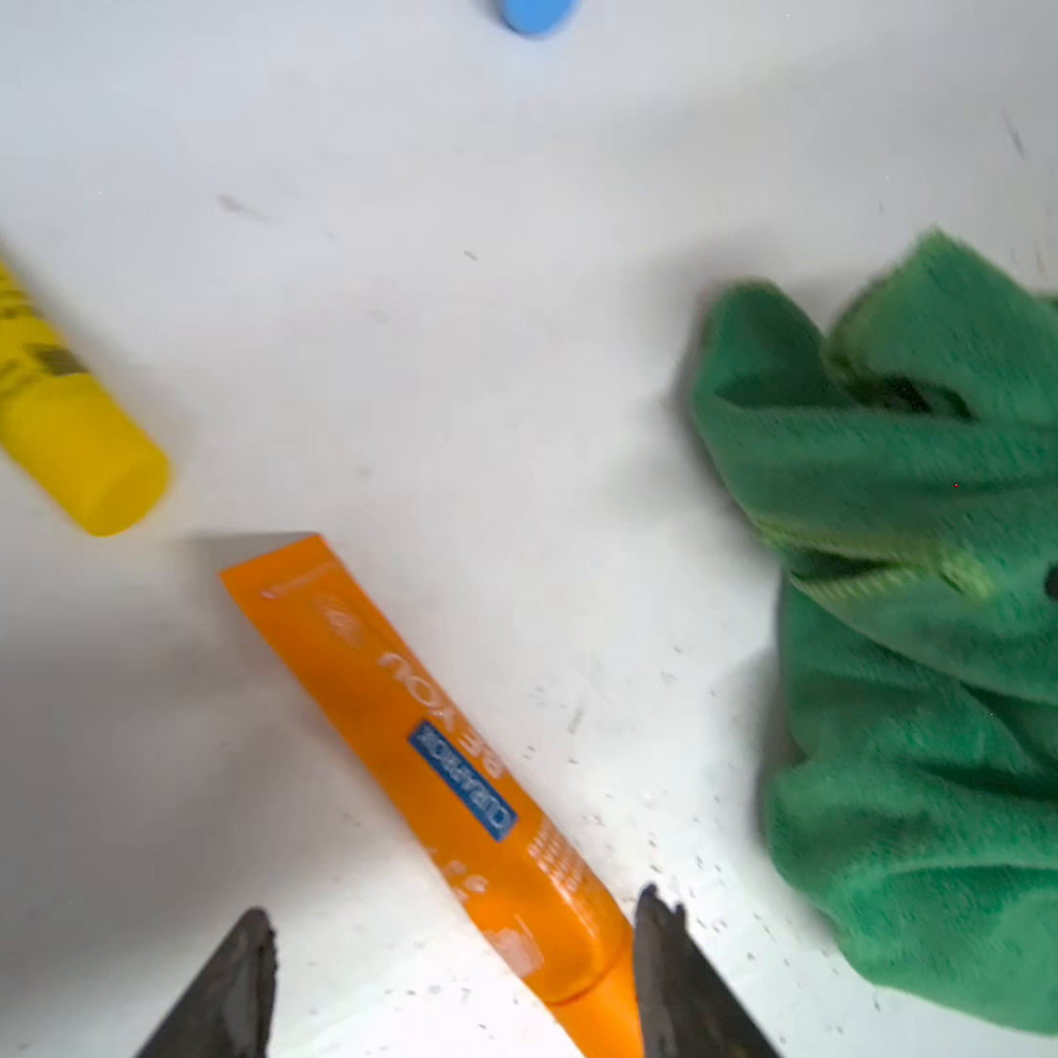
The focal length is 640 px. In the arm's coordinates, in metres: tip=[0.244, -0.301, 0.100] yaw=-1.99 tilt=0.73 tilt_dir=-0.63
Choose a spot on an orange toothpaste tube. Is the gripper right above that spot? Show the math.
Orange toothpaste tube: at (429, 777)
Spot straight below the gripper: (391, 838)
Error right in the image ≈ 0.007 m
Error up in the image ≈ 0.016 m
Image right, in the arm's axes = (cos(yaw), sin(yaw)) = (cos(-1.99), sin(-1.99)) = (-0.407, -0.913)
Image up, in the arm's axes = (-sin(yaw), cos(yaw)) = (0.913, -0.407)
Move = error right × image right + error up × image up = 0.007 × (-0.407, -0.913) + 0.016 × (0.913, -0.407) = (0.012, -0.013) m
New position = tip + move = (0.244, -0.301) + (0.012, -0.013) = (0.256, -0.314) m
Distance to move = √(0.012² + (-0.013)²) = 0.018 m
Lined up (within 0.02 m)? 0.018 < 0.02, so yes
